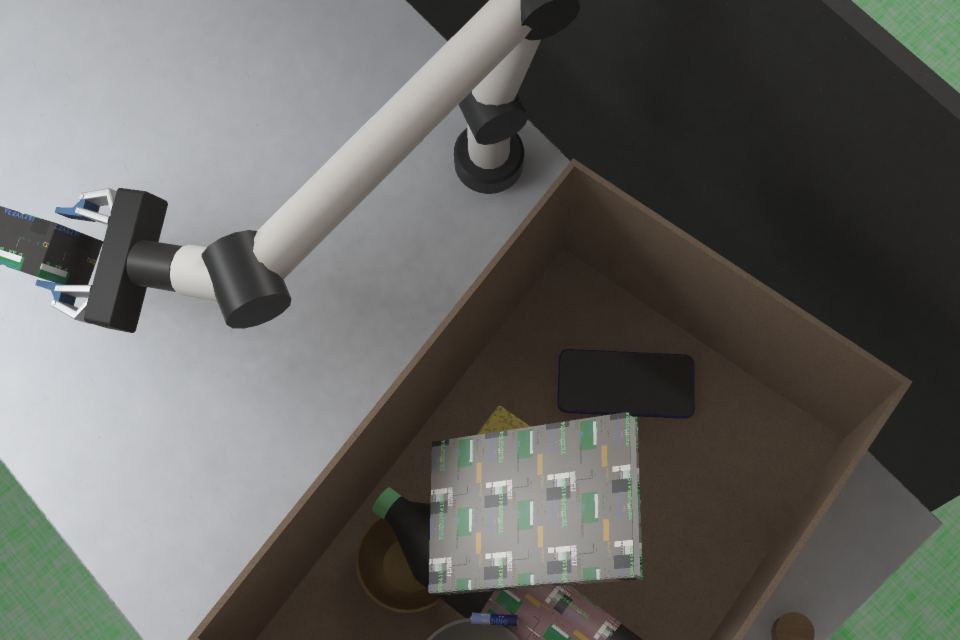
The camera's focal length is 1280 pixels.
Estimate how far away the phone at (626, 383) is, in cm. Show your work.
Actual size ≈ 15.4 cm
Edge pixels: (558, 380), (694, 387)
Apparent size = √((694 − 558)² + (387 − 380)²) = 136 px
Depth = focal length × actual size / apparent size = 1280 × 15.4 / 136 = 144.9 cm
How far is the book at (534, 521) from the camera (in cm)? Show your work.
Actual size ≈ 15.1 cm
Edge pixels: (527, 427), (539, 586)
Apparent size = √((539 − 527)² + (586 − 427)²) = 159 px
Depth = focal length × actual size / apparent size = 1280 × 15.1 / 159 = 121.6 cm
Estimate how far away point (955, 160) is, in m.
1.157
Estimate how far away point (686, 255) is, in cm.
130.8
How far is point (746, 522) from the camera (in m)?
1.401
